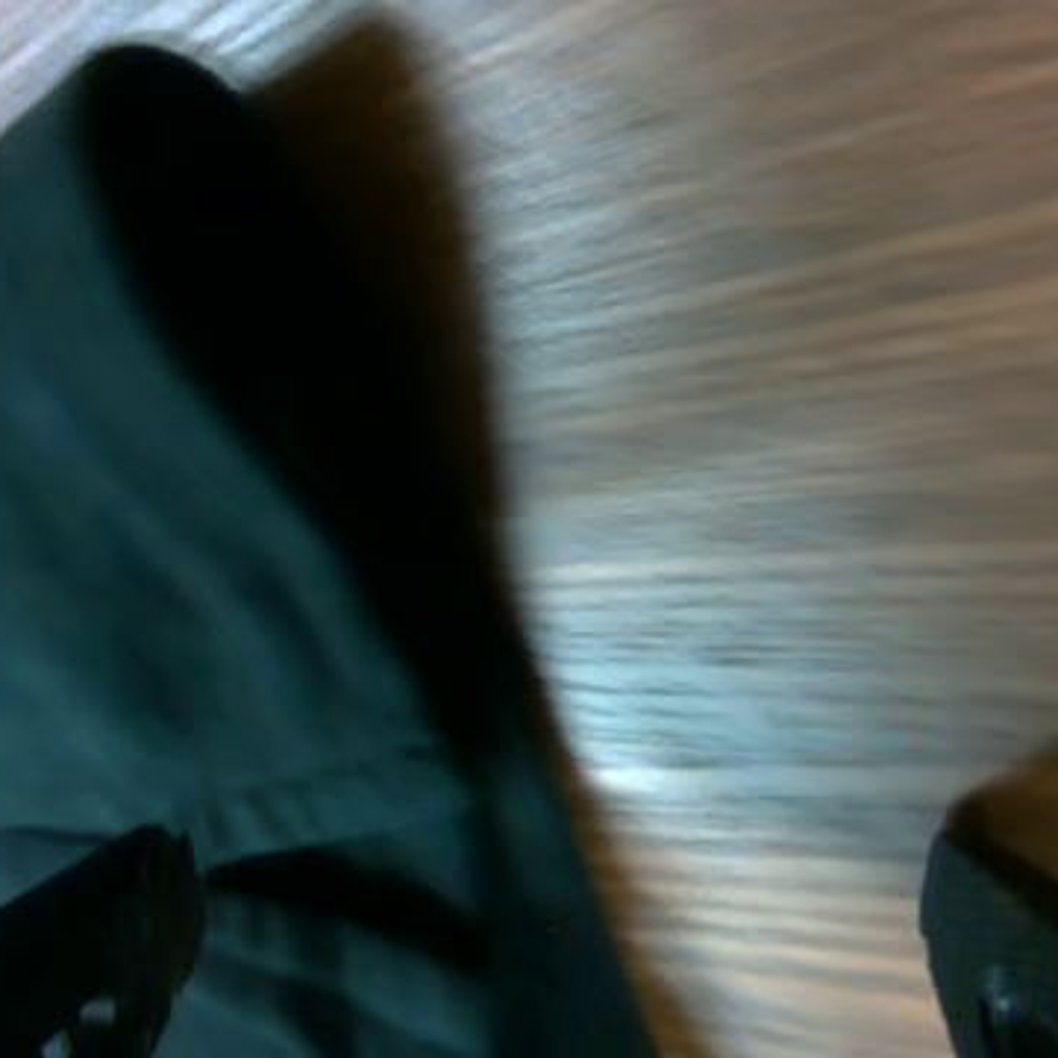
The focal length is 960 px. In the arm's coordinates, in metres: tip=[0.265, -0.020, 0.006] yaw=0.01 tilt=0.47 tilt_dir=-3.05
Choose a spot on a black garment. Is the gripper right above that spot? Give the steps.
Black garment: at (63, 601)
Going straight down, the gripper lands at: (636, 762)
Gap right in the picture ≈ -0.079 m
Gap up in the picture ≈ 0.007 m
Picture right, in the arm's axes = (cos(yaw), sin(yaw)) = (cos(0.01), sin(0.01)) = (1.000, 0.010)
Picture up, in the arm's axes = (-sin(yaw), cos(yaw)) = (-0.010, 1.000)
Move = gap right × picture right + gap up × picture up = -0.079 × (1.000, 0.010) + 0.007 × (-0.010, 1.000) = (-0.079, 0.006) m
New position = tip + move = (0.265, -0.020) + (-0.079, 0.006) = (0.186, -0.014) m
Length of the move = √((-0.079)² + 0.006²) = 0.079 m
Lined up (within 0.02 m)? 0.079 ≥ 0.02, so no
